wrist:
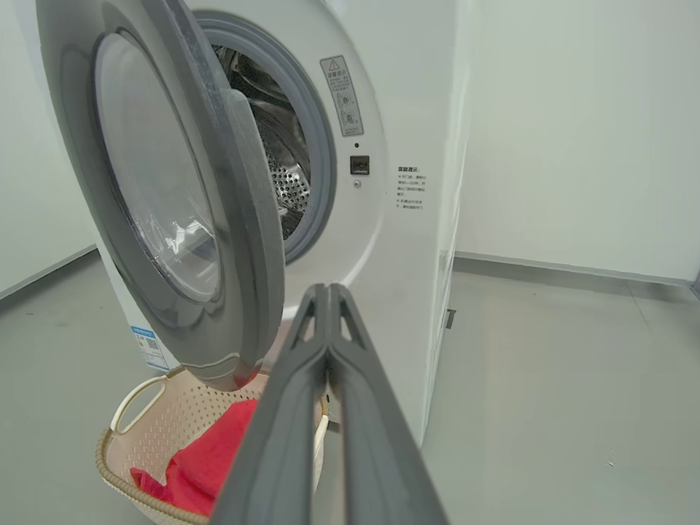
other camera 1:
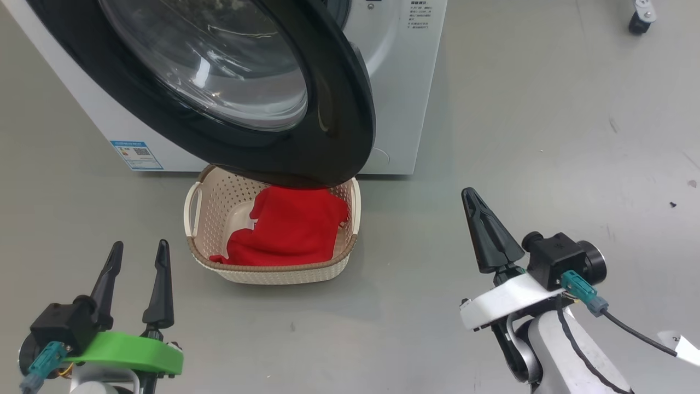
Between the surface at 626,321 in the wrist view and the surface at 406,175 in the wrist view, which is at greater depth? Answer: The surface at 626,321 in the wrist view is deeper.
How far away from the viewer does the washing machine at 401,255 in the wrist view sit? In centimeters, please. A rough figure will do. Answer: It's 43 cm away.
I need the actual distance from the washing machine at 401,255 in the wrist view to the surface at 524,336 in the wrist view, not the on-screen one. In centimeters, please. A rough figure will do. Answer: The distance is about 57 cm.
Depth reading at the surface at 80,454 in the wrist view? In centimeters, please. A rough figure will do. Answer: 54 cm, roughly.
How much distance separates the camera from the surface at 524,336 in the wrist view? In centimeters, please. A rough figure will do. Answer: Approximately 85 cm.
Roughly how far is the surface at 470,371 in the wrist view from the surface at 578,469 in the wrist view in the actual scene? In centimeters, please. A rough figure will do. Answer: Looks like 25 cm.
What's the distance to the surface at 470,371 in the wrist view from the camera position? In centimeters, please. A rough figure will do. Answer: 76 cm.
